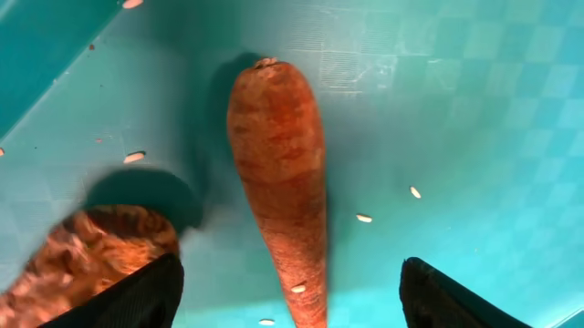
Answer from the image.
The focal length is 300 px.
Q: Locate the orange-brown carrot-like stick and estimate the distance from the camera (centimetres).
A: column 284, row 200, 8.7 cm
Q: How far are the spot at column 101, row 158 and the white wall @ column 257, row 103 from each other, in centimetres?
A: I'd need a view that shows the white wall, and this one doesn't.
Q: Can you estimate how far the spot at column 125, row 79 is from the brown crumbly chunk @ column 87, row 251, in centimetres?
A: ~5.3 cm
Q: From the camera, how far is the spot at column 276, row 220, in centimetres?
A: I'd say 9.1 cm.
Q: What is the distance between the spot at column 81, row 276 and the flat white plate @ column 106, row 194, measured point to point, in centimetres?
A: I can't find the flat white plate in this picture.
